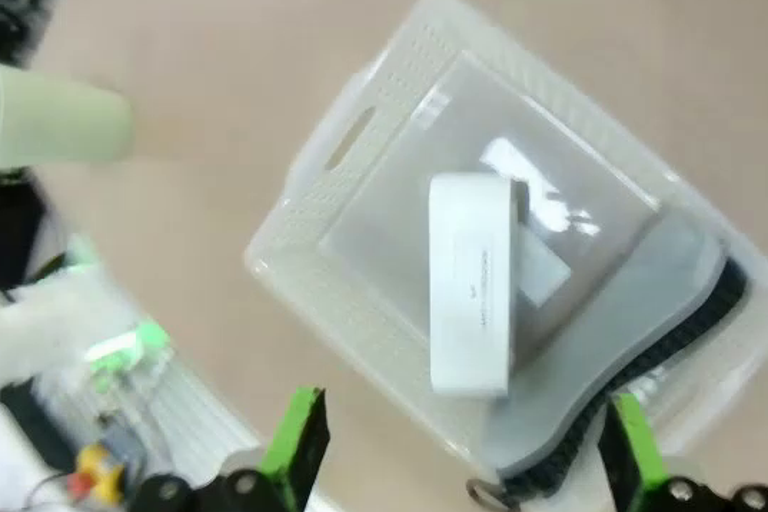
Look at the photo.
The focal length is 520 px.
the small white box at (472,205) real width = 4.9 cm.
the small white box at (472,205) depth value = 30.0 cm.
the small white box at (472,205) length estimate = 13.5 cm.
